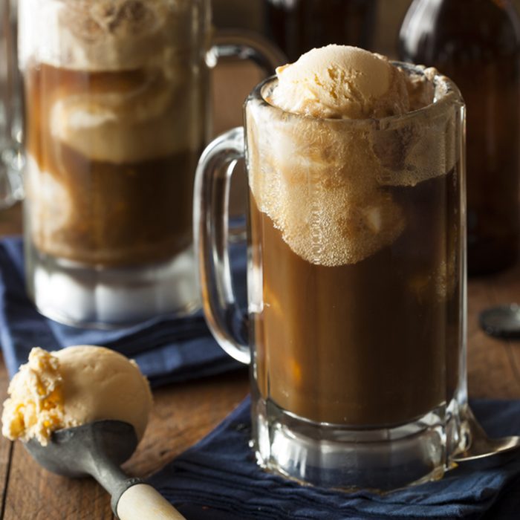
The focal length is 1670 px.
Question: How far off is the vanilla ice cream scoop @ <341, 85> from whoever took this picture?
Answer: The vanilla ice cream scoop @ <341, 85> sits about 62.6 centimetres away.

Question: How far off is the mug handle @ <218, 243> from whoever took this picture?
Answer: The mug handle @ <218, 243> sits about 71.9 centimetres away.

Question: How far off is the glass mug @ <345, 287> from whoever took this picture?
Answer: The glass mug @ <345, 287> sits about 63.7 centimetres away.

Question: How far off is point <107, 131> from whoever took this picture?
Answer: Point <107, 131> sits about 79.9 centimetres away.

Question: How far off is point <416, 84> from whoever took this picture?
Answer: Point <416, 84> sits about 65.3 centimetres away.

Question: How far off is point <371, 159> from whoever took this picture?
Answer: Point <371, 159> sits about 61.7 centimetres away.

